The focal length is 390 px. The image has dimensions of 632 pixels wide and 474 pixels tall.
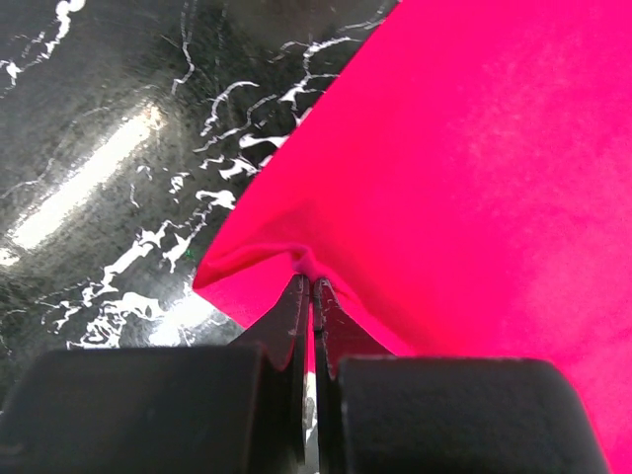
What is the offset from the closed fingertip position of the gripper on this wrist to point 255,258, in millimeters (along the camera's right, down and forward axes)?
(-33, -9, 70)

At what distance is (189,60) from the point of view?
19.7 centimetres

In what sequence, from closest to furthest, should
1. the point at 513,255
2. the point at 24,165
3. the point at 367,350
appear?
the point at 367,350 < the point at 24,165 < the point at 513,255

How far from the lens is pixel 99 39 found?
186mm

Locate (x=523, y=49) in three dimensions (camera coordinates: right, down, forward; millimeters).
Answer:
(128, -118, 236)

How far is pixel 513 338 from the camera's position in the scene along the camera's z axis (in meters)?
0.287

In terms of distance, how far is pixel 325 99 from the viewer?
0.215 m

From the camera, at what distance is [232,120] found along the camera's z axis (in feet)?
0.684

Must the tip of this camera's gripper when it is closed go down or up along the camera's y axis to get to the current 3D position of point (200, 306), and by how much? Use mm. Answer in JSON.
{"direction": "down", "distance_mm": 20}

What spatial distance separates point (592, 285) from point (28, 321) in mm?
379

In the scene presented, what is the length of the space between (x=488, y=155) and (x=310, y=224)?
0.125 m

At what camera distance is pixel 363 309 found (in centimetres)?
25.3

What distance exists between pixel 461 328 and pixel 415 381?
0.265 metres

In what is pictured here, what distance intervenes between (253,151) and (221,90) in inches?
1.40

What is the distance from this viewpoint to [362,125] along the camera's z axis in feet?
0.726

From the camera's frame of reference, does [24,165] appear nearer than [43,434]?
No

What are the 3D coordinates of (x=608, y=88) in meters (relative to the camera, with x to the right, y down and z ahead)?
(0.196, -0.103, 0.257)

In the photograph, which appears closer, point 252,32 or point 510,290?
point 252,32

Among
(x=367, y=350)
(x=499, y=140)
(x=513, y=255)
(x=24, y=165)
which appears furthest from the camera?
(x=513, y=255)

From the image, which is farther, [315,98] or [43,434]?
[315,98]

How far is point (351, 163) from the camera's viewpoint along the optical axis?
22.6cm

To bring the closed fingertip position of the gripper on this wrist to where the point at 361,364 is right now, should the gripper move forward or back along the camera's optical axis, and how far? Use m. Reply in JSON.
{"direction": "back", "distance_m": 0.115}

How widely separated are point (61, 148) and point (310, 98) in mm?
132

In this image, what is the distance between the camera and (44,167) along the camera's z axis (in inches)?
7.61

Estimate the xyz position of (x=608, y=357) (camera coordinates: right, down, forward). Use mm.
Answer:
(241, 97, 315)

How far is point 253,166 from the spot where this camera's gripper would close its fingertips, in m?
0.097

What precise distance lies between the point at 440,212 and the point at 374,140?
66 millimetres
